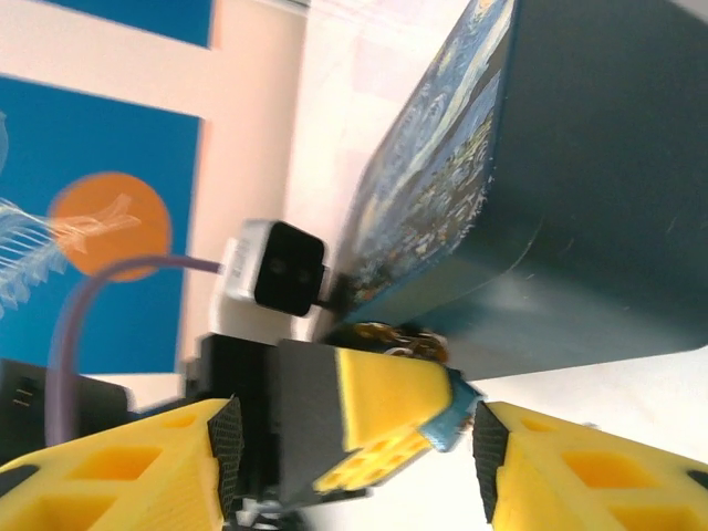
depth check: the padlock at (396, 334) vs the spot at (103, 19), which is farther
spot at (103, 19)
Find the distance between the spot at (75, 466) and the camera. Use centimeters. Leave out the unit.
6.4
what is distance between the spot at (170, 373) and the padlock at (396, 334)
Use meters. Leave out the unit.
0.639
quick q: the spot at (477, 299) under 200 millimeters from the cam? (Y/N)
Y.
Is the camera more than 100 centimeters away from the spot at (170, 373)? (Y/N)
N.
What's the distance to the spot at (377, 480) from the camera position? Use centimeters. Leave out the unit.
18.2
